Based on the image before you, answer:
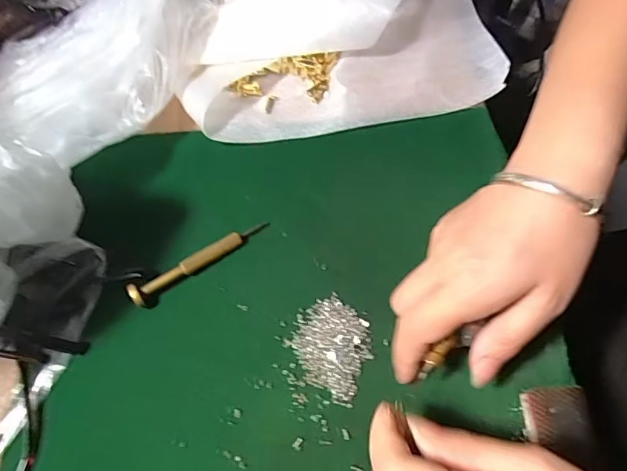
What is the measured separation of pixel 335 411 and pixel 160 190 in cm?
19.0

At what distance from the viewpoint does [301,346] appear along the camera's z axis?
27.2 cm

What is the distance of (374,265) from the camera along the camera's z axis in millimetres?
291

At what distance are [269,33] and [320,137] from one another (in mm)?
99

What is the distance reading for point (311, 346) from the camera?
0.888 ft

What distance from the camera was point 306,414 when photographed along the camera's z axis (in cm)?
25.6

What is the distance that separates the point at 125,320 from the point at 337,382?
0.443ft

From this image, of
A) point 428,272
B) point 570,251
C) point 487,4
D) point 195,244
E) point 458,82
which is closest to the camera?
point 570,251

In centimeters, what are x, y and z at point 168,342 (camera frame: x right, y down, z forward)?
(-8.6, 6.3, 27.6)

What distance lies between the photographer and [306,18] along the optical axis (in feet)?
1.16

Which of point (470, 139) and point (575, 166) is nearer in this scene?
point (575, 166)

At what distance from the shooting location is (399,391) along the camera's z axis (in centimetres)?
25.9

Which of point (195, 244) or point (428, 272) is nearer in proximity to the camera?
point (428, 272)

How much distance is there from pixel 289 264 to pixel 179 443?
11.9 centimetres

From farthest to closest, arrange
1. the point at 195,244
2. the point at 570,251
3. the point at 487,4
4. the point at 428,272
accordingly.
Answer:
the point at 487,4, the point at 195,244, the point at 428,272, the point at 570,251

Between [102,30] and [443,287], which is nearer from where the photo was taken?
[443,287]

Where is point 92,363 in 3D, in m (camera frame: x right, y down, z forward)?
(-0.131, 0.076, 0.275)

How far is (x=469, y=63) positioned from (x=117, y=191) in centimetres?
28.0

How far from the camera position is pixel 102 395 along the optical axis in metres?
0.27

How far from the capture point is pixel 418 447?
0.20 m

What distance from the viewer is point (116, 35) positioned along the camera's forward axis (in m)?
0.33

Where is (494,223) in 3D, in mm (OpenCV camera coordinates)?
(86, -6, 222)

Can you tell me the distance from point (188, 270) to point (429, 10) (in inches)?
11.15
